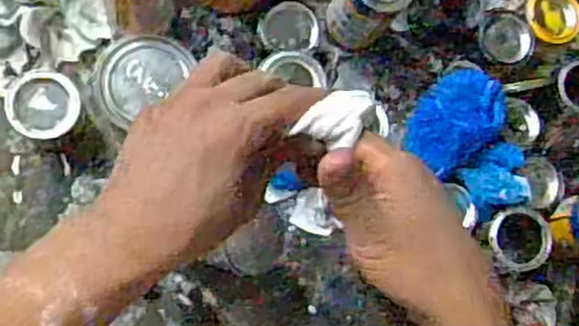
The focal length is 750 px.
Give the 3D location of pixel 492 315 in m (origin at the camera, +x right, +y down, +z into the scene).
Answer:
(0.111, 0.084, 0.402)

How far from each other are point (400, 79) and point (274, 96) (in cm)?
48.8

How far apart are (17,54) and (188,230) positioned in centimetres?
53.9

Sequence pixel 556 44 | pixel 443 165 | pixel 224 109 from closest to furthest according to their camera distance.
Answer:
pixel 224 109 < pixel 443 165 < pixel 556 44

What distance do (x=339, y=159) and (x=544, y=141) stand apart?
57.4 cm

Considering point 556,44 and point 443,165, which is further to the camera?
point 556,44

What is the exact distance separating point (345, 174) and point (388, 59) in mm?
550

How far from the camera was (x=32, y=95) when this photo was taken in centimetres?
81.5

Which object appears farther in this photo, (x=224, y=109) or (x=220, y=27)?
(x=220, y=27)

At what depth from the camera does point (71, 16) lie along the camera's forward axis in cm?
88.5

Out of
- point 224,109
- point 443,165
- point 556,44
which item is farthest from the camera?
point 556,44

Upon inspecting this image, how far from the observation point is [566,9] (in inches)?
36.04

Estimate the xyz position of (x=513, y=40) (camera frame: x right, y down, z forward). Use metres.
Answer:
(0.273, -0.149, 0.903)

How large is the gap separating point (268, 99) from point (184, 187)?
0.236 feet

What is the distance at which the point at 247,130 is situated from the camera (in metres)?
0.427

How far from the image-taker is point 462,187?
0.830 m

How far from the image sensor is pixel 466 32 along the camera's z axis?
35.11 inches

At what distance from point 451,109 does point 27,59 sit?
48.2 centimetres

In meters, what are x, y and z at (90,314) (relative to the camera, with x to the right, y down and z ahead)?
(-0.102, 0.078, 0.389)

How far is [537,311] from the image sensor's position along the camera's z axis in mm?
867

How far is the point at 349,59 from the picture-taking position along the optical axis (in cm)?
90.7

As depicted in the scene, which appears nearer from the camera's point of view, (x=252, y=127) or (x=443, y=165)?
(x=252, y=127)

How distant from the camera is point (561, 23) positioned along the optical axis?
0.915 metres
